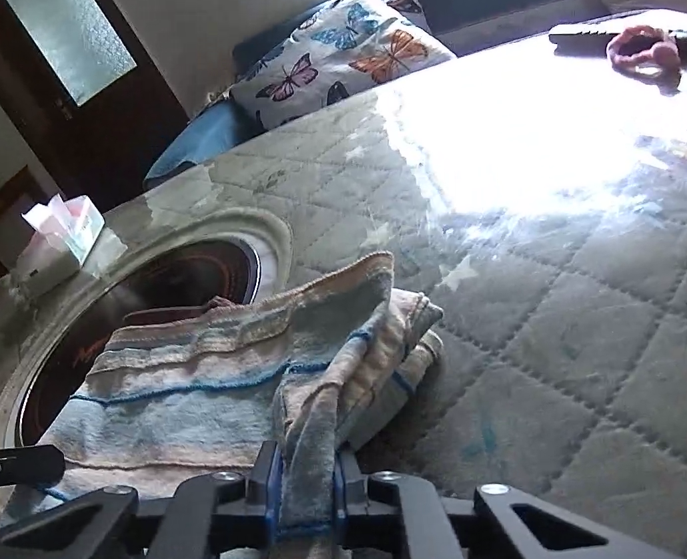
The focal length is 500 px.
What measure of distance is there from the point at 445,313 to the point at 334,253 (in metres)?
0.101

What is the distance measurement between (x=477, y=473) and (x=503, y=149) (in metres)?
0.234

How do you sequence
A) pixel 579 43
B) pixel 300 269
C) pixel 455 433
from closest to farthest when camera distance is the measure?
pixel 455 433
pixel 300 269
pixel 579 43

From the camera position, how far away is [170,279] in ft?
1.300

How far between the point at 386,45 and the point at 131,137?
1.473 metres

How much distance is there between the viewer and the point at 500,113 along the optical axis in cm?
36.9

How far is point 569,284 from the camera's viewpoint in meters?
0.204

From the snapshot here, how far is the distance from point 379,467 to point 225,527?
9.7cm

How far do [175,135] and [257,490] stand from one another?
239.8cm

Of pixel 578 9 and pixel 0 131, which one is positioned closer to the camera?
pixel 578 9

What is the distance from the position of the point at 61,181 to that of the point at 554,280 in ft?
8.802

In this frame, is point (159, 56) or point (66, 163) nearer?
point (159, 56)

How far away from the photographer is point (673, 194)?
8.52 inches

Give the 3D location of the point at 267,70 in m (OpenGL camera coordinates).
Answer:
(-0.242, 0.711, -1.567)

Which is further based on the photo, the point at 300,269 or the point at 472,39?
the point at 472,39

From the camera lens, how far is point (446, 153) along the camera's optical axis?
1.150 feet

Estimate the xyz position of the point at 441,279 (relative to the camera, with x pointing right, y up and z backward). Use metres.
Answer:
(0.048, 0.000, -0.243)

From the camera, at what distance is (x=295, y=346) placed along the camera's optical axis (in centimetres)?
20.3

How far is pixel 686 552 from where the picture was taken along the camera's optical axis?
0.102 m

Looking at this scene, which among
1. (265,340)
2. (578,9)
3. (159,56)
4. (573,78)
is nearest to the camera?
(265,340)

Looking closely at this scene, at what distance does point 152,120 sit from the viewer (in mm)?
2226

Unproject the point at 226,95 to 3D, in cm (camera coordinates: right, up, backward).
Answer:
(-41.2, 67.8, -169.7)

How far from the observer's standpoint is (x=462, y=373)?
0.634 feet
